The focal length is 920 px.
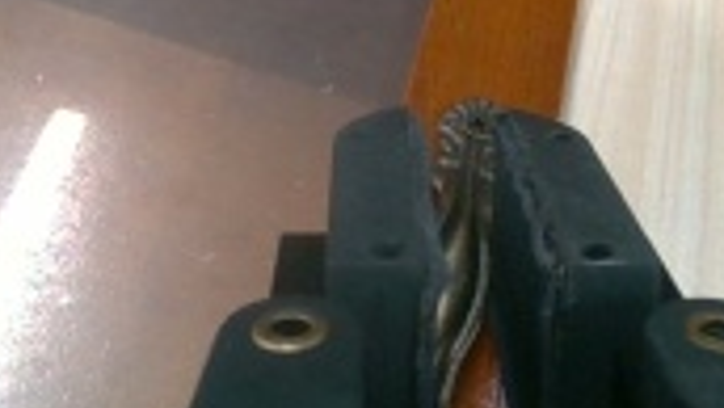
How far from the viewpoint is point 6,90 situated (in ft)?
0.586

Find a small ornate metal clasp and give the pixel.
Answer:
(452,258)

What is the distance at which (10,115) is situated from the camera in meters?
0.177

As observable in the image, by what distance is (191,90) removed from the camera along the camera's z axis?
7.31 inches

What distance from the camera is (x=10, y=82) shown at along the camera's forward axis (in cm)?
18.0

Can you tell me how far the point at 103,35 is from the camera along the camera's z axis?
187 mm

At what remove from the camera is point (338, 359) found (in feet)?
0.230

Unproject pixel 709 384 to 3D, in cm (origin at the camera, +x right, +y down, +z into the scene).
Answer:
(2.5, 1.3, 6.7)

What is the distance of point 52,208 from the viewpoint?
17.1 cm

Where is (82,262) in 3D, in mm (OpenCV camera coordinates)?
(-51, 10, 168)

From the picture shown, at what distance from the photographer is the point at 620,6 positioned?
0.231m
